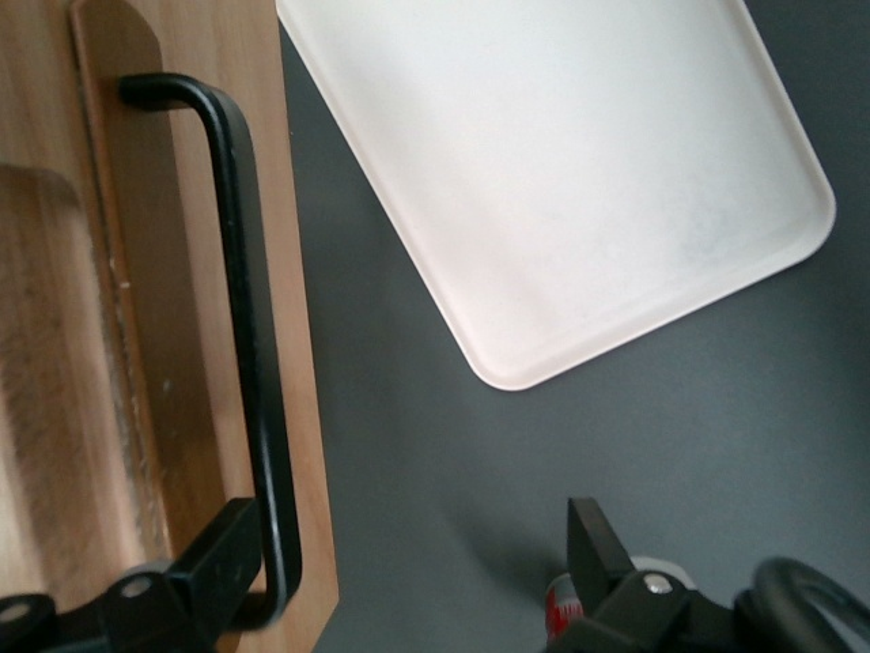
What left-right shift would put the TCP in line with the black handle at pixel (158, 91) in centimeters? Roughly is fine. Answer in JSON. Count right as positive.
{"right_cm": -7}
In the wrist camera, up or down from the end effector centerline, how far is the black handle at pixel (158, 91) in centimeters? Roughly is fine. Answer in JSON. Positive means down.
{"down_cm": -12}
